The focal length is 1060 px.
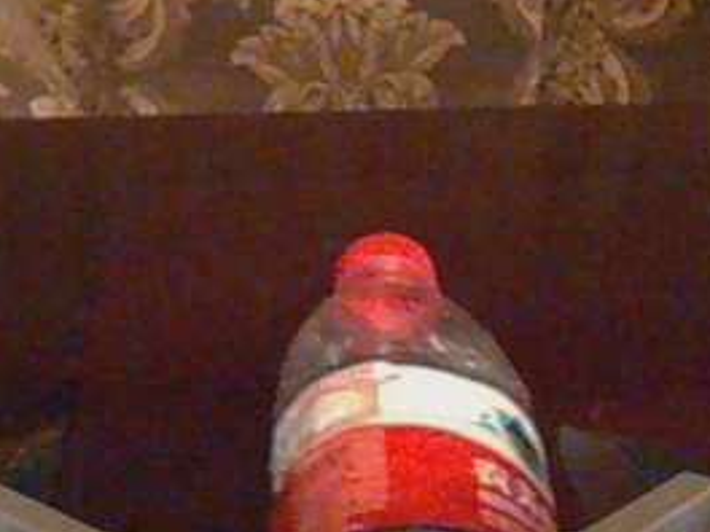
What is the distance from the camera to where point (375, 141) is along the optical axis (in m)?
0.51

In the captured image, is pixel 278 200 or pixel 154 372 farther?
pixel 278 200

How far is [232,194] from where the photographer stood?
1.512 ft

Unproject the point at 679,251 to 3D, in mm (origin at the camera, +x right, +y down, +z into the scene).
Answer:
(126, -6, 428)

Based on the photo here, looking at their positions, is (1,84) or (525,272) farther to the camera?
(1,84)

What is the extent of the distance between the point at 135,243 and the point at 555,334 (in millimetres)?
169

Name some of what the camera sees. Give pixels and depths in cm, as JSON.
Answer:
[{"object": "bottle", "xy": [404, 390], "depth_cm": 25.0}]

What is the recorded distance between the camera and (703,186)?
0.48m

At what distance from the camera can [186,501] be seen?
305mm

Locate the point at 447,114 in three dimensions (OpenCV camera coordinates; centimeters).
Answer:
(4.6, -7.7, 53.6)

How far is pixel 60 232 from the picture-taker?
0.43 metres

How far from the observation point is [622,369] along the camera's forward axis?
1.186 feet

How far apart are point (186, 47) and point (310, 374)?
3.842 ft

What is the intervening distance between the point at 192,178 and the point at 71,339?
0.419ft

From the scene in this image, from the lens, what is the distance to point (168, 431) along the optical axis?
33.0 centimetres

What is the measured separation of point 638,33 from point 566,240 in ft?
3.66

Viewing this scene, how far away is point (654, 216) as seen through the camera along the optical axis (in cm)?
45.1

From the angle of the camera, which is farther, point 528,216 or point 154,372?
point 528,216
